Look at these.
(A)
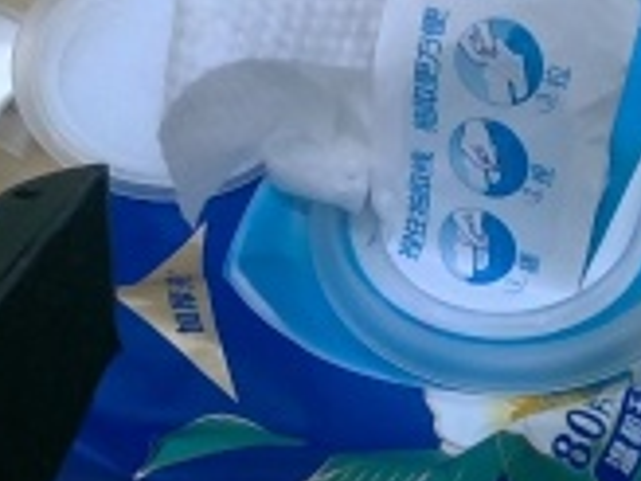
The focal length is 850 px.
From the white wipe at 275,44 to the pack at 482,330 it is 6.0 cm.
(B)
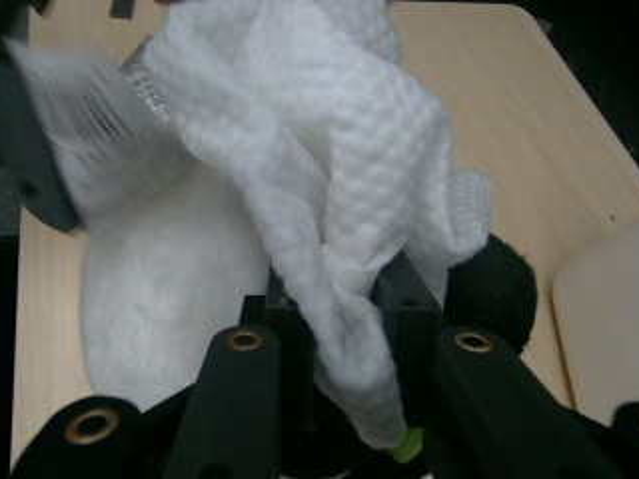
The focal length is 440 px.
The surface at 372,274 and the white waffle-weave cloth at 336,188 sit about 1.8 cm from each other.
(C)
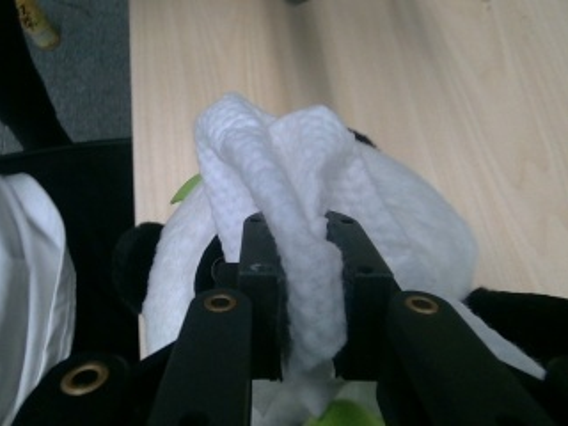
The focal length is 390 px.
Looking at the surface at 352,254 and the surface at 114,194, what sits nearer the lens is the surface at 352,254.
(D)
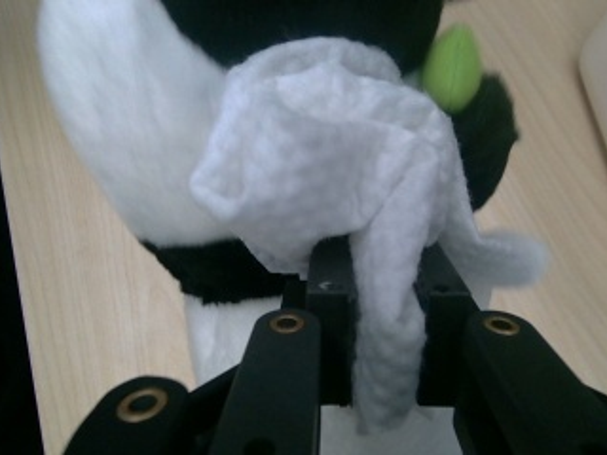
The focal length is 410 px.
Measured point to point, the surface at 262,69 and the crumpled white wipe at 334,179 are 2.9 cm apart.
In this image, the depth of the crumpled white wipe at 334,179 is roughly 8.5 cm.
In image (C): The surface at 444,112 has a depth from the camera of 26.1 cm.
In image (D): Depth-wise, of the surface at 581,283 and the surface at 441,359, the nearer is the surface at 441,359.
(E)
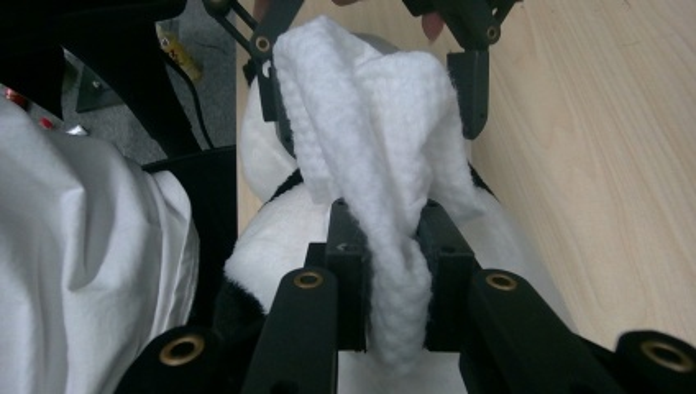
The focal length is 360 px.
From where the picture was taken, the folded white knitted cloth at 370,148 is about 8.5 cm away.
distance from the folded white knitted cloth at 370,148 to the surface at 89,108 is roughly 143.9 cm
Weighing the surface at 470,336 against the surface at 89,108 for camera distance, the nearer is the surface at 470,336.
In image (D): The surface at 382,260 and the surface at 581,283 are 23.1 cm apart.
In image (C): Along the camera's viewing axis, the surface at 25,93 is 39.1 cm out.
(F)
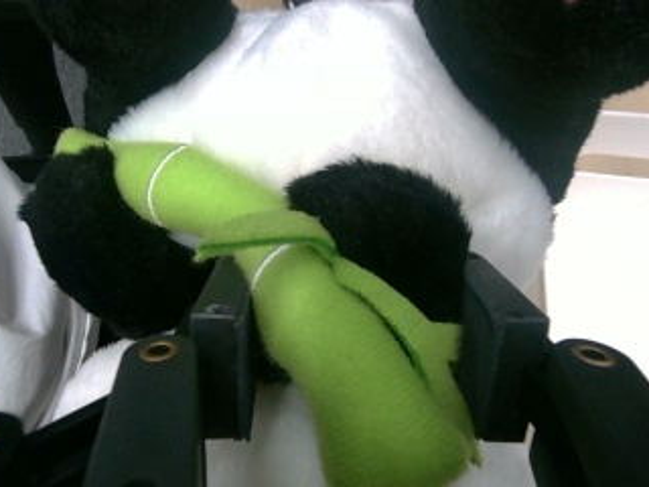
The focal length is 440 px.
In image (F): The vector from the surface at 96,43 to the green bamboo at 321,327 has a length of 6.8 cm.
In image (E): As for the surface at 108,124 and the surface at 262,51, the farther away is the surface at 108,124.
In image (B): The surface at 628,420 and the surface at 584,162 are 49.6 cm apart.
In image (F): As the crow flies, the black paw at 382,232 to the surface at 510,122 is 3.6 cm.
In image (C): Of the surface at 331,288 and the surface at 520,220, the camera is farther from the surface at 520,220.
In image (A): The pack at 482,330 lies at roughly 14.8 cm from the camera.
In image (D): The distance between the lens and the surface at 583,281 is 24.7 cm.
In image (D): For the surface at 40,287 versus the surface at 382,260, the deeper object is the surface at 40,287.
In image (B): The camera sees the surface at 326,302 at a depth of 7.8 cm.
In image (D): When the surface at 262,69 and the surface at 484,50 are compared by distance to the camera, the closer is the surface at 262,69.
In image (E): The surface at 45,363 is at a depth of 24.4 cm.
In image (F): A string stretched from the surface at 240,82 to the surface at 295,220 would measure 3.0 cm.
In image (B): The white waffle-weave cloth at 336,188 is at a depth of 8.3 cm.
